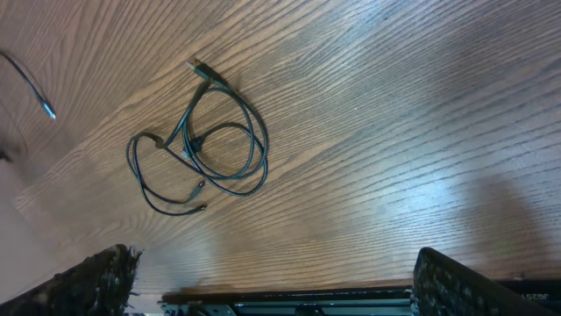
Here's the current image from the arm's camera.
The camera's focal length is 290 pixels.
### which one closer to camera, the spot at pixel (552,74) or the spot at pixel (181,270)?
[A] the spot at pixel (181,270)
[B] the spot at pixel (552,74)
B

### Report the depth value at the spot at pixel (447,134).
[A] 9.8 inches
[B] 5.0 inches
A

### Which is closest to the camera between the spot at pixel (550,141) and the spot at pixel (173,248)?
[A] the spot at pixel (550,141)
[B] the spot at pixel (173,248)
A

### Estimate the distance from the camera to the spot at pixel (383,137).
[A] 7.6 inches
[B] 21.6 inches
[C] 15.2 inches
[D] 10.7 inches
D

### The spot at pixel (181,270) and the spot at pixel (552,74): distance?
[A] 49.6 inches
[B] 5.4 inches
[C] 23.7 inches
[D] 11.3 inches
C

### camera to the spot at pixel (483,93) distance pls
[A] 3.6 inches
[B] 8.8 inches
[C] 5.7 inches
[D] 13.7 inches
B

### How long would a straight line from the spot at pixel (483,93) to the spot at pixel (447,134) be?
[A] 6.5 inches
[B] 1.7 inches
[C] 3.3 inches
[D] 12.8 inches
B

